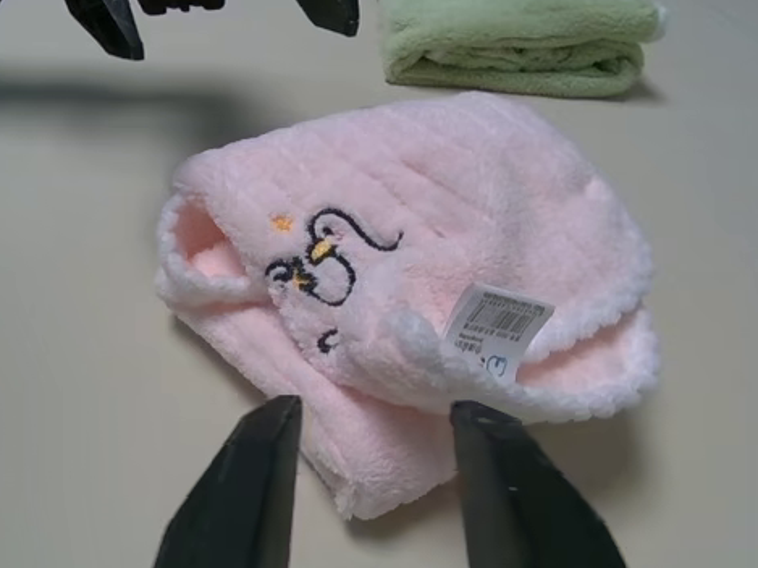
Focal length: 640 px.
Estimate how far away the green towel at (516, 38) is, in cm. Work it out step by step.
Real size ≈ 16.9 cm
Endpoints: (383, 38), (653, 38)
Size in the image = 653 - 383 = 270 px
Distance from the camera = focal length · real size / size in the image = 640 · 16.9 / 270 = 40.1 cm
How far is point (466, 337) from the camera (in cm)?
18.1
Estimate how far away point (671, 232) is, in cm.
32.4
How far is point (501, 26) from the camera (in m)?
0.385
